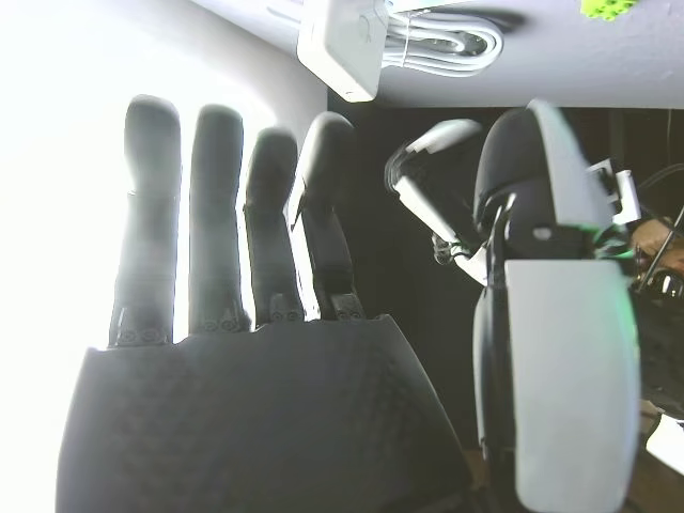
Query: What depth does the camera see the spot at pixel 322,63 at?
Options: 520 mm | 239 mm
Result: 239 mm
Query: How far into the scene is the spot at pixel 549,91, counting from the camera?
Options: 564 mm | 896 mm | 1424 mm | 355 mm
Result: 564 mm
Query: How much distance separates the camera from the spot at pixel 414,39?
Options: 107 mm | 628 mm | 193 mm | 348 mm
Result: 348 mm
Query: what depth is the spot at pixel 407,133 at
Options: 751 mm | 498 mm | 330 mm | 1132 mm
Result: 751 mm
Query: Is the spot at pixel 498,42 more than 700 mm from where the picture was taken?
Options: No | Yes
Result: No
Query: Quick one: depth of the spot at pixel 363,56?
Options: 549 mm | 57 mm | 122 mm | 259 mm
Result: 259 mm
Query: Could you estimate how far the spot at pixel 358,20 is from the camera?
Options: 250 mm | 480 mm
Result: 250 mm
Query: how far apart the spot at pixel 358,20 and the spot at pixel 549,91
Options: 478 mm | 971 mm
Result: 478 mm
